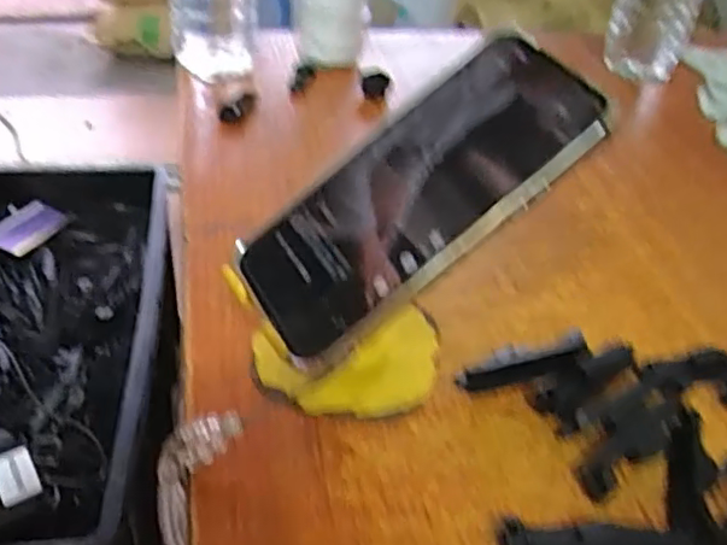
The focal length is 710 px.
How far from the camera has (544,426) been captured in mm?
335

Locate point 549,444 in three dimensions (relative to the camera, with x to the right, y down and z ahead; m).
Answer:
(0.086, 0.079, 0.328)

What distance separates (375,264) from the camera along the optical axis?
299 millimetres

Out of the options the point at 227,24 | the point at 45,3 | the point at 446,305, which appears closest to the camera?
the point at 446,305

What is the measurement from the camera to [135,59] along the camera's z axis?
74.21 inches

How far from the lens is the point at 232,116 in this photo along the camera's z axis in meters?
0.539

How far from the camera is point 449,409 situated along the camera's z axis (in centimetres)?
33.8

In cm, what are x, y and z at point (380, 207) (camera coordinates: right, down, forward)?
(0.7, -2.8, 30.8)

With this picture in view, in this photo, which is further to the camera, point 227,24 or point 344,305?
point 227,24

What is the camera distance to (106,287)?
861mm

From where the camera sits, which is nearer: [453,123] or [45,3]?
[453,123]

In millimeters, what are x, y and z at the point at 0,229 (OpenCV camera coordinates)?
(-478, -56, 939)

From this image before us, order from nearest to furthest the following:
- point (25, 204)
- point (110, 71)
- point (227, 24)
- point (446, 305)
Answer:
point (446, 305), point (227, 24), point (25, 204), point (110, 71)

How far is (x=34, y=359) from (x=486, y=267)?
1.831 ft

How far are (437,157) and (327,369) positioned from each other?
0.340 ft

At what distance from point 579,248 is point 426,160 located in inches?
6.95

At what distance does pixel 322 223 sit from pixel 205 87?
0.315 meters

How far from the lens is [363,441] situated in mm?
321

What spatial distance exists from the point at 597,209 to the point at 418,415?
0.231m

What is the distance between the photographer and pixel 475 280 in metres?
0.414

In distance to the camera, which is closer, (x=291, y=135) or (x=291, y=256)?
(x=291, y=256)

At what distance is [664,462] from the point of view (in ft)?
1.069

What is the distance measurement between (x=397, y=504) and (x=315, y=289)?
9.6 centimetres
